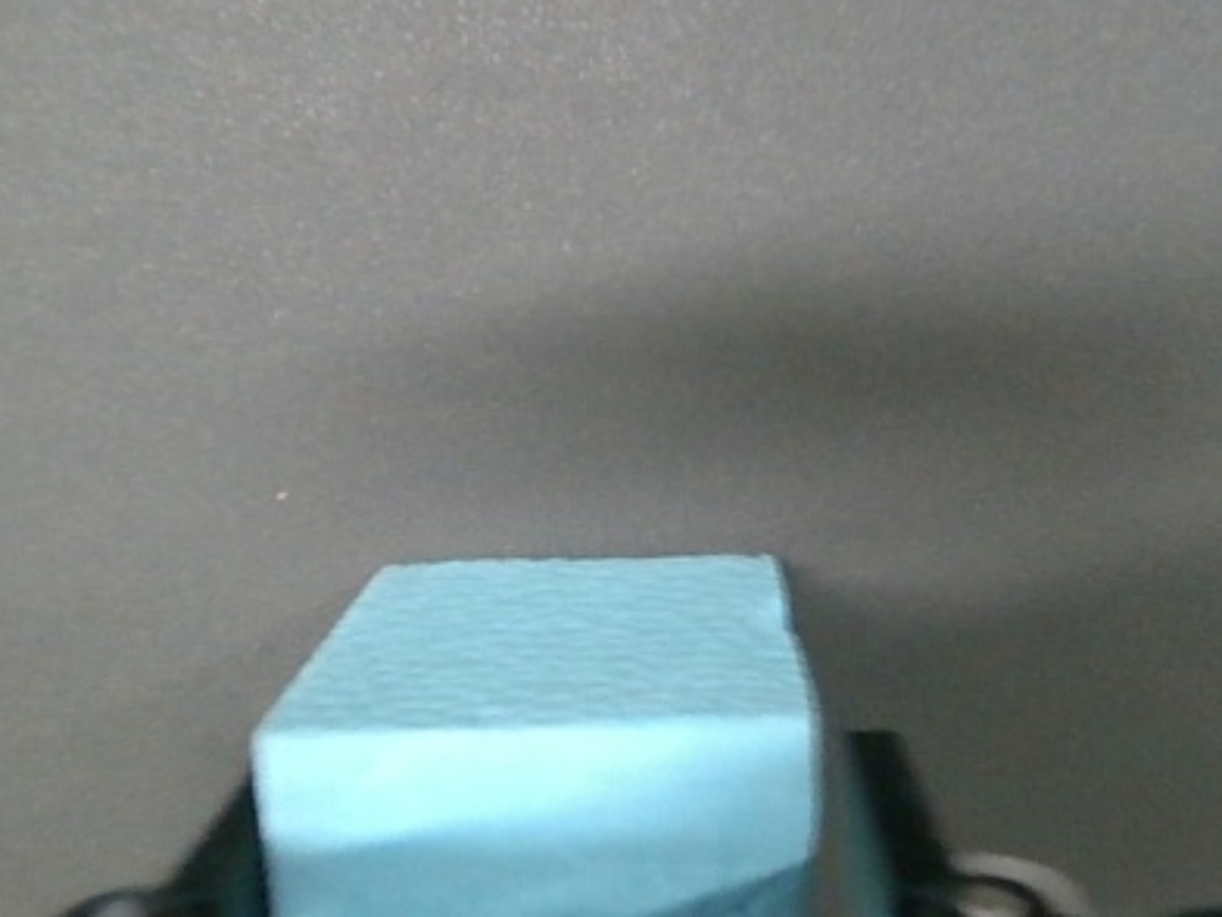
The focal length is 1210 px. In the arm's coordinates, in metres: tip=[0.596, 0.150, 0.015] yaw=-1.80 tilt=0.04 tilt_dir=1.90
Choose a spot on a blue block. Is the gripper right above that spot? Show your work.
Blue block: at (540, 818)
Where the gripper would land: (591, 838)
Gap right in the image ≈ 0.000 m
Gap up in the image ≈ 0.025 m
Image right, in the arm's axes = (cos(yaw), sin(yaw)) = (cos(-1.80), sin(-1.80)) = (-0.227, -0.974)
Image up, in the arm's axes = (-sin(yaw), cos(yaw)) = (0.974, -0.227)
Move = gap right · image right + gap up · image up = 0.000 · (-0.227, -0.974) + 0.025 · (0.974, -0.227) = (0.024, -0.006) m
Target = tip + move = (0.596, 0.150) + (0.024, -0.006) = (0.620, 0.144) m
Length of the move = √(0.024² + (-0.006)²) = 0.025 m
Lined up (within 0.02 m)? 0.025 ≥ 0.02, so no
